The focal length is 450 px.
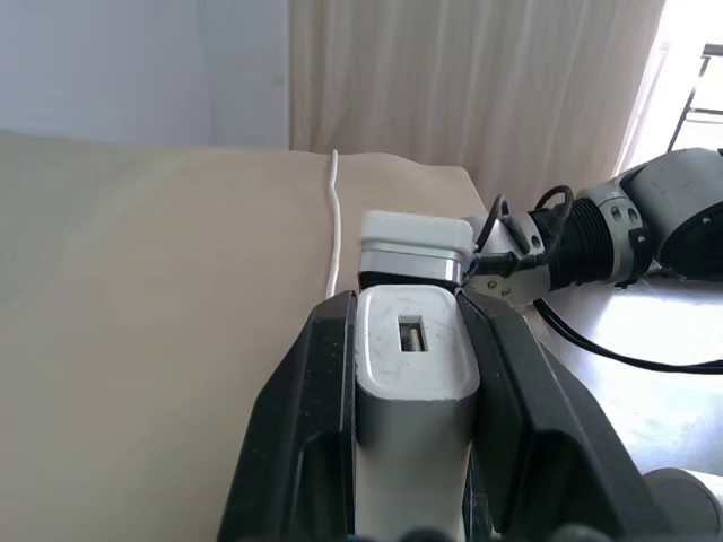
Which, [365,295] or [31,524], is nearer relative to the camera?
[365,295]

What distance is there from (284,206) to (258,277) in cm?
15.5

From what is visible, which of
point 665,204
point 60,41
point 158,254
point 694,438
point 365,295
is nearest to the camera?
point 365,295

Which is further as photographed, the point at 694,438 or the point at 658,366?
the point at 694,438

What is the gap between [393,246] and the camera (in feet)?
0.495

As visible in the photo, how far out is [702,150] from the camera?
273 millimetres

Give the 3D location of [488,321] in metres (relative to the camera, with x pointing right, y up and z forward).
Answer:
(0.023, -0.009, 0.081)

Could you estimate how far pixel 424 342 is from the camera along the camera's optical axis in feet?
0.272

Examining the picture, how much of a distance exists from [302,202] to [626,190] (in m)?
0.329

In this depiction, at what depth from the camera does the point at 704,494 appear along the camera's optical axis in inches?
12.40

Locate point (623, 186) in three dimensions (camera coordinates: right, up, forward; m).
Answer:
(0.169, 0.055, 0.287)

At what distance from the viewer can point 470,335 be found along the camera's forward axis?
8.3 centimetres

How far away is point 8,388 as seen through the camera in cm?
24.9

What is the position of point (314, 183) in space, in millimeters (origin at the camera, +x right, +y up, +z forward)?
(-61, 113, 570)

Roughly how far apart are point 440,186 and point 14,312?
47.6cm

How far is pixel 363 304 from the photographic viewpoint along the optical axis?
92 millimetres

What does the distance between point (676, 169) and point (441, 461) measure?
0.280 metres

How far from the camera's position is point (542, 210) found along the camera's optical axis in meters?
0.286

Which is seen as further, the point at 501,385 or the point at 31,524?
the point at 31,524

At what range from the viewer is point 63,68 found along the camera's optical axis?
2.869ft

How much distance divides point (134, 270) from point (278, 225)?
14.4cm

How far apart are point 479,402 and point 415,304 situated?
0.080ft

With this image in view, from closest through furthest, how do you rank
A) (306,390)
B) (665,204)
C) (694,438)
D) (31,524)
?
(306,390) → (31,524) → (665,204) → (694,438)
